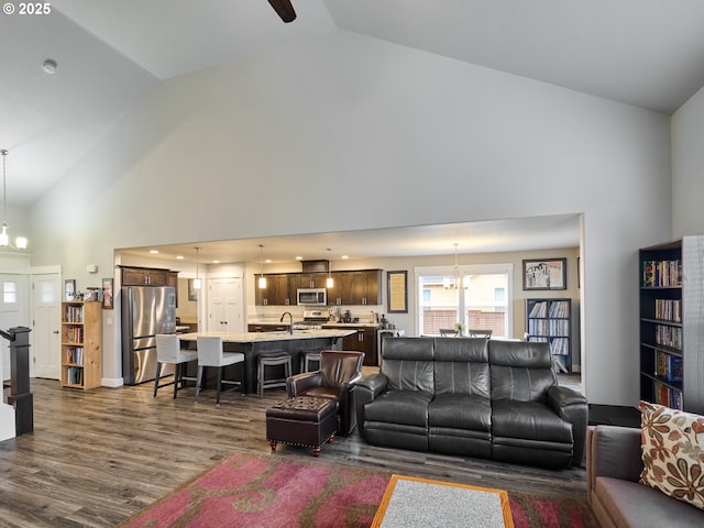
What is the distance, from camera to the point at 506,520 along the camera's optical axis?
1858 mm

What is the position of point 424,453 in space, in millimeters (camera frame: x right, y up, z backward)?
(683, -1798, -3393)

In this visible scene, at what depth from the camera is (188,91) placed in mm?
5570

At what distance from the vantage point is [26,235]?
270 inches

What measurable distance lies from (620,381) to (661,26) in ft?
10.3

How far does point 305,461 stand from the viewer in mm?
3275

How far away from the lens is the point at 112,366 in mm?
6219

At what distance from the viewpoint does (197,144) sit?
5.59 m

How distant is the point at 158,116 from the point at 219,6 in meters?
2.27

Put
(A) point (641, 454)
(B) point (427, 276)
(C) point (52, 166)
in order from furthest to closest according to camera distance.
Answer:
(B) point (427, 276) → (C) point (52, 166) → (A) point (641, 454)

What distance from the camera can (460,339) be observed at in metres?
4.15

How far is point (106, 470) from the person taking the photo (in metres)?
3.19

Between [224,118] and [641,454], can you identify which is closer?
[641,454]

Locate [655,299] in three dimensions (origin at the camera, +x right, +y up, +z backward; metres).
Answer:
(3.04, -0.36, -3.59)

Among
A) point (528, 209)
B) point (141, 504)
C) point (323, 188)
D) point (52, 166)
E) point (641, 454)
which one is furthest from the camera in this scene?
point (52, 166)

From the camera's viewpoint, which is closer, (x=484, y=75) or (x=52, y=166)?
(x=484, y=75)

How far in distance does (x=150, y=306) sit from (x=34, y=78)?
3.76 metres

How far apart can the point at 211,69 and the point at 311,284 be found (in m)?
4.91

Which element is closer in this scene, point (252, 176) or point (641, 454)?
point (641, 454)

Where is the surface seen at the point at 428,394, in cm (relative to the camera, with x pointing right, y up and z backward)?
(82, -140, -386)

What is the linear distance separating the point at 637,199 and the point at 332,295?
6.16 metres

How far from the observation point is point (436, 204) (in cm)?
430

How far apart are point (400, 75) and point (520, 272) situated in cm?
485
